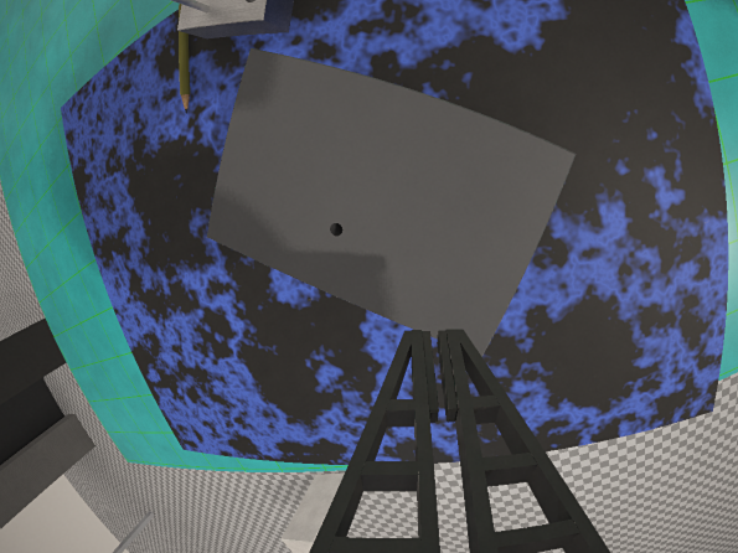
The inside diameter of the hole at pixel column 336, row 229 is 0.5 centimeters.
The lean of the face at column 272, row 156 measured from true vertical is 90°.
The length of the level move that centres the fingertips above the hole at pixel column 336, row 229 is 4.5 centimeters.
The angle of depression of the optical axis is 65°.
